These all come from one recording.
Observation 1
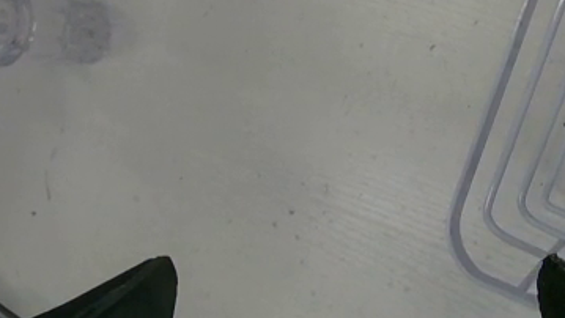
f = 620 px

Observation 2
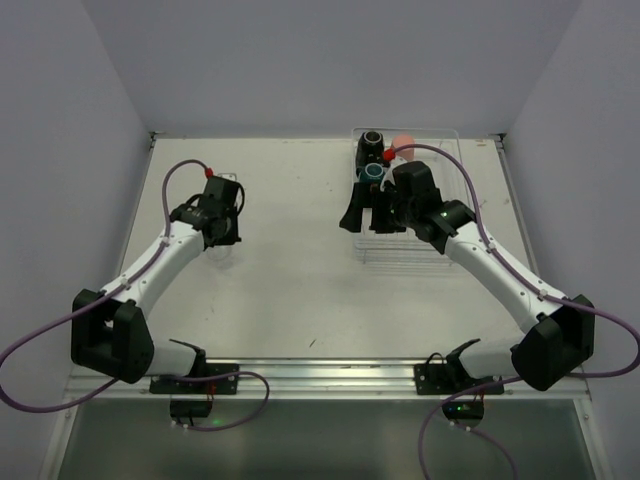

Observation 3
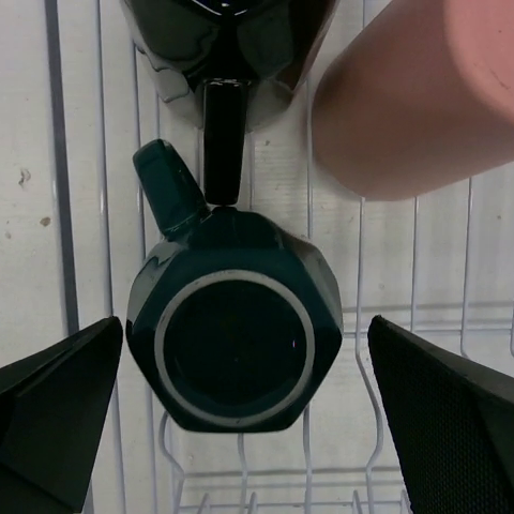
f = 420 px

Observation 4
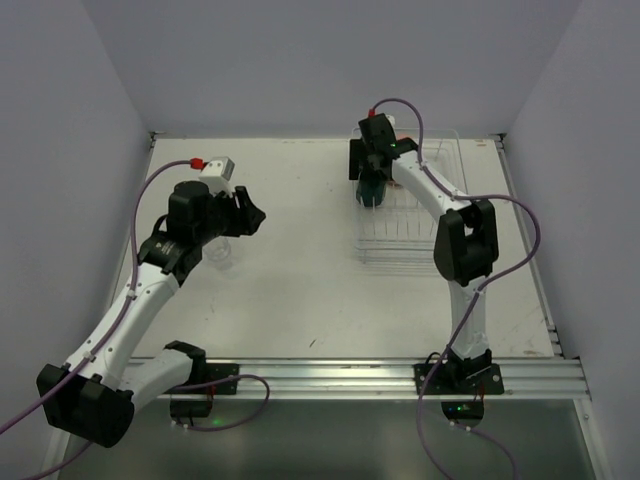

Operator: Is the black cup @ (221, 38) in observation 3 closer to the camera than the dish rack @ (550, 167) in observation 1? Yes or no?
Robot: yes
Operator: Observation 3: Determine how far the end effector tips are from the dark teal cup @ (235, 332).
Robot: approx. 2.9 cm
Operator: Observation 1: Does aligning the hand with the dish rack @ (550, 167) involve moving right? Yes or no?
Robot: yes
